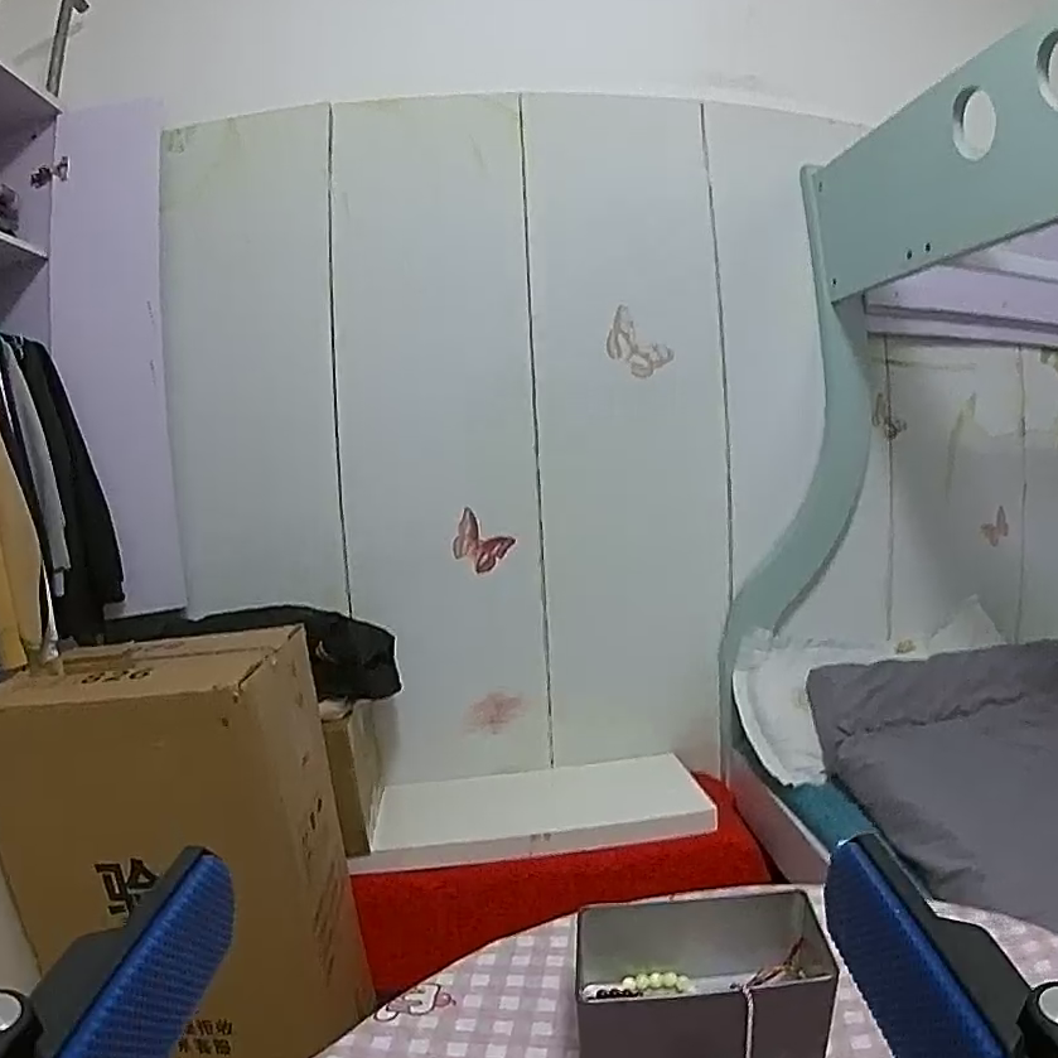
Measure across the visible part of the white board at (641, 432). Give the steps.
Actual span ~ 38.3 cm
Opposite edges: (538, 438), (725, 428)
Span in pixels = sqrt((725 - 538)**2 + (438 - 428)**2) = 187 px
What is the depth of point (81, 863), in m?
0.866
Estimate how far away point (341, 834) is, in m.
1.204
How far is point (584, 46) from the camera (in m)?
1.349
